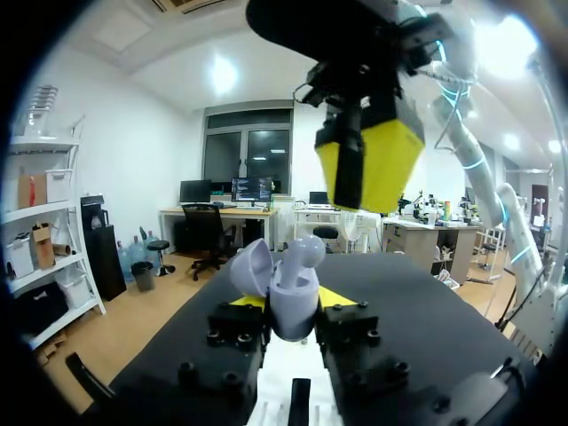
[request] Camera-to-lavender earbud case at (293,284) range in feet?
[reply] 0.3
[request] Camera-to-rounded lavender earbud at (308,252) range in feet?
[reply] 0.3
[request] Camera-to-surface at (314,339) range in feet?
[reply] 0.8
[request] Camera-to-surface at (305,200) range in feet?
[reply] 9.6
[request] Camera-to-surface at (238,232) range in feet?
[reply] 7.9
